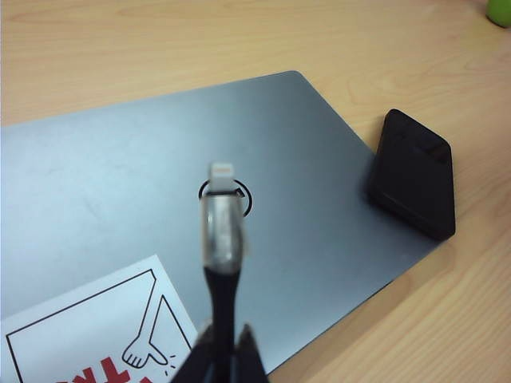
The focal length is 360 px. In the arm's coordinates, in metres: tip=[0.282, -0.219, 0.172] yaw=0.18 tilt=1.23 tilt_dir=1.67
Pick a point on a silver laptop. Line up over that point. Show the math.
Silver laptop: at (101, 183)
Spot straight below the gripper: (226, 337)
Gap right in the picture ≈ -0.079 m
Gap up in the picture ≈ 0.130 m
Picture right, in the arm's axes = (cos(yaw), sin(yaw)) = (cos(0.18), sin(0.18)) = (0.984, 0.179)
Picture up, in the arm's axes = (-sin(yaw), cos(yaw)) = (-0.179, 0.984)
Move = gap right × picture right + gap up × picture up = -0.079 × (0.984, 0.179) + 0.130 × (-0.179, 0.984) = (-0.101, 0.114) m
Goal = tip + move = (0.282, -0.219) + (-0.101, 0.114) = (0.181, -0.105) m
Distance to move = √((-0.101)² + 0.114²) = 0.152 m
Lined up already (within 0.02 m)? 0.152 ≥ 0.02, so no
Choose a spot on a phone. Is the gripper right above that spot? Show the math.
Phone: at (410, 183)
Spot straight below the gripper: (226, 337)
Gap right in the picture ≈ 0.166 m
Gap up in the picture ≈ 0.185 m
Picture right, in the arm's axes = (cos(yaw), sin(yaw)) = (cos(0.18), sin(0.18)) = (0.984, 0.179)
Picture up, in the arm's axes = (-sin(yaw), cos(yaw)) = (-0.179, 0.984)
Move = gap right × picture right + gap up × picture up = 0.166 × (0.984, 0.179) + 0.185 × (-0.179, 0.984) = (0.130, 0.212) m
Goal = tip + move = (0.282, -0.219) + (0.130, 0.212) = (0.412, -0.007) m
Distance to move = √(0.130² + 0.212²) = 0.249 m
Lined up (within 0.02 m)? 0.249 ≥ 0.02, so no
